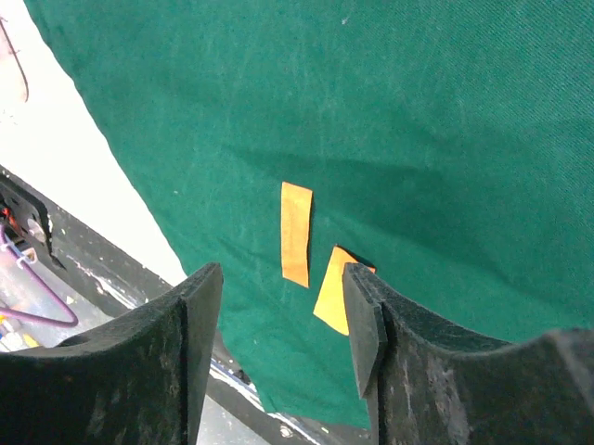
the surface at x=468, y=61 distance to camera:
4.9 inches
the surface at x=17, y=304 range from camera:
24.8 inches
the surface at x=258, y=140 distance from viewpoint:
7.4 inches
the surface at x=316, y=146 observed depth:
6.8 inches
